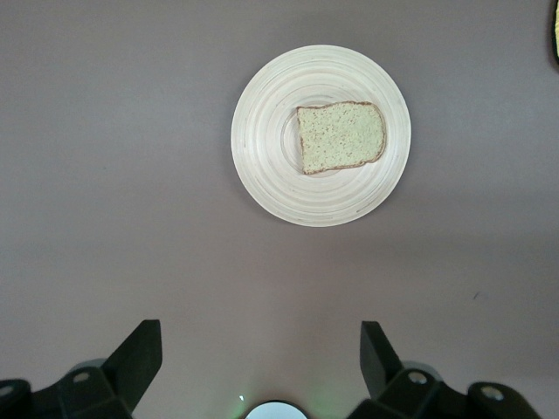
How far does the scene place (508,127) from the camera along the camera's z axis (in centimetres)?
58.9

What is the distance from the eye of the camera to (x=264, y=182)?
23.97 inches

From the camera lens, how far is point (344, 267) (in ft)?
2.152

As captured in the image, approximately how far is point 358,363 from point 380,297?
15.1 centimetres

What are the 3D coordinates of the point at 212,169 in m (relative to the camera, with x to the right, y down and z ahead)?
(-0.131, -0.082, 0.636)

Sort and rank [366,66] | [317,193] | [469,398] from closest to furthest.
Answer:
[469,398], [366,66], [317,193]

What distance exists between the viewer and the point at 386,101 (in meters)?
0.556

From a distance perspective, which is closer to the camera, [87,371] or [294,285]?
[87,371]

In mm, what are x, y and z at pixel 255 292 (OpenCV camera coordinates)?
(-53, 158, 675)

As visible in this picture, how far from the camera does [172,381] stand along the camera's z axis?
0.723m

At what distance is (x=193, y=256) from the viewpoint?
66.7 cm

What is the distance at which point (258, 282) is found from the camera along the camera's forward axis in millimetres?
670

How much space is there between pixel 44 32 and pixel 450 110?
0.736 m

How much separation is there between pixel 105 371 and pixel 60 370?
31.69 inches

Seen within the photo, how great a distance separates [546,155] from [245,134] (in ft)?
1.742

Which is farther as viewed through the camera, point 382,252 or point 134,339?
point 382,252

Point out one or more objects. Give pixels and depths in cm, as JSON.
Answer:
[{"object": "bread", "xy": [341, 136], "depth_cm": 57.6}, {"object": "plate", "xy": [263, 167], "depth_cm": 60.6}]

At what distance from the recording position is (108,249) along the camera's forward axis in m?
0.674
